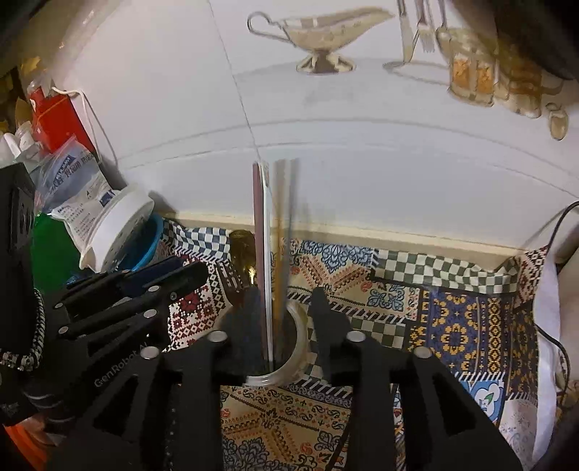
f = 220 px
how far is it the pink handle at (x=261, y=225) to the spot at pixel (x=356, y=250)
Tell me briefly.
The distance is about 18.0 centimeters.
how far is it the spot at pixel (x=406, y=97) to the cup at (x=301, y=341)
Tell me briefly.
The distance is about 24.3 centimeters.
how far is it the spot at pixel (x=156, y=274) to the spot at pixel (x=198, y=364)
Tell me briefly.
The distance is about 10.3 centimeters.
how far is it the spot at pixel (x=377, y=219) to the spot at pixel (x=145, y=205)
Tell me briefly.
The distance is about 38.0 centimeters.
